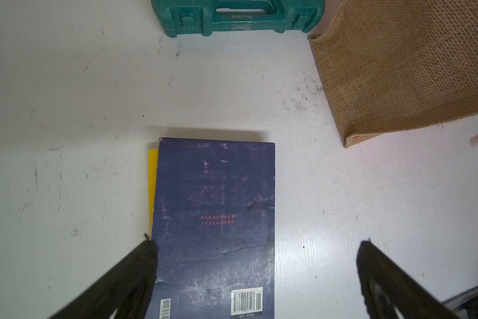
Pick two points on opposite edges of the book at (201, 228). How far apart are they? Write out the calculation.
Actual size ≈ 14.3 cm
Endpoints: (151, 228), (274, 230)
Size in the image = √((274 - 151)² + (230 - 228)²) = 123 px
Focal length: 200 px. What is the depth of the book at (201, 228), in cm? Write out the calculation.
Distance = focal length × actual size / size in the image = 200 × 14.3 / 123 = 23.3 cm
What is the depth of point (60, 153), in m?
0.238
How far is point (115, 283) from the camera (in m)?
0.068
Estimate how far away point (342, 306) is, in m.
0.299
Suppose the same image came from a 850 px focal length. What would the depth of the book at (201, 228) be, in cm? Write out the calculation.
Distance = focal length × actual size / size in the image = 850 × 14.3 / 123 = 98.8 cm
